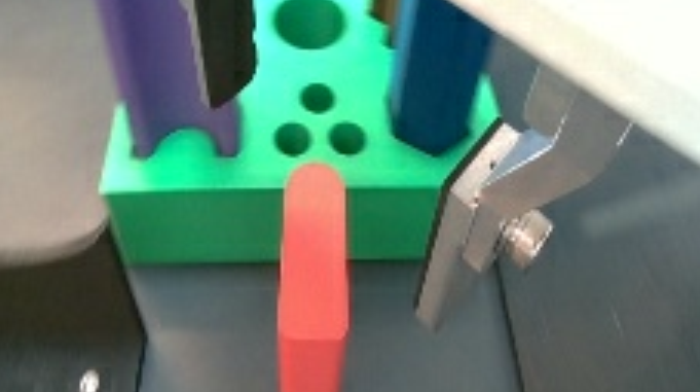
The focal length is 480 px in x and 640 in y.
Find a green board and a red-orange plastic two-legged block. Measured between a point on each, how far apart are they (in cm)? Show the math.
Green board: at (319, 91), depth ≈ 30.4 cm
Red-orange plastic two-legged block: at (316, 282), depth ≈ 17.0 cm
Difference in the image plane ≈ 8.8 cm
Depth difference = 30.4 - 17.0 = 13.4 cm
Straight-line distance = √(difference in the image plane² + depth difference²) = √(8.8² + 13.4²) = 16.0 cm
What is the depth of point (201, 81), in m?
0.155
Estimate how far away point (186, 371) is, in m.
0.265
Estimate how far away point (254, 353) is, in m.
0.271
